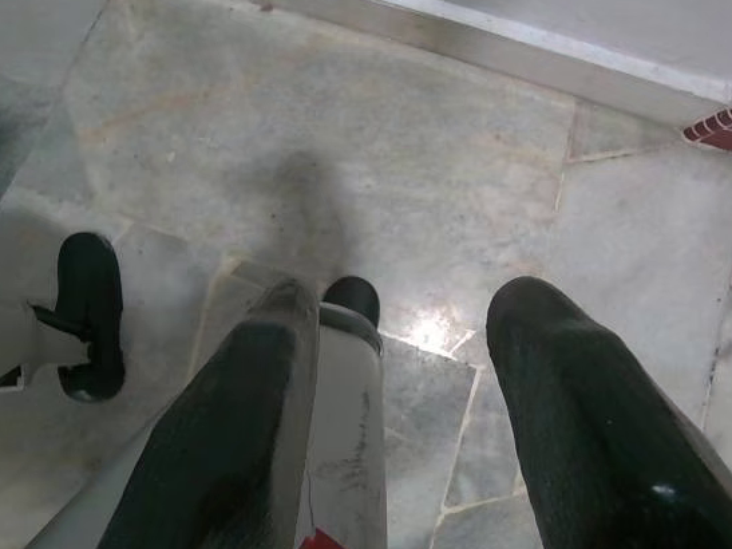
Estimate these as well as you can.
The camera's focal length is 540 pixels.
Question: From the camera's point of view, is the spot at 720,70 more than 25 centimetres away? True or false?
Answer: true

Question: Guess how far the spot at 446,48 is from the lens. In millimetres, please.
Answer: 601 millimetres

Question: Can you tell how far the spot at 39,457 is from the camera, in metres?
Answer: 0.641 metres

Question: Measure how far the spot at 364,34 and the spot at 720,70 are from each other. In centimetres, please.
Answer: 36.2 centimetres

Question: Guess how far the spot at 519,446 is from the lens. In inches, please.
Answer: 3.4 inches

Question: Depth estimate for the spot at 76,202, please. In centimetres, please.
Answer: 63.6 centimetres

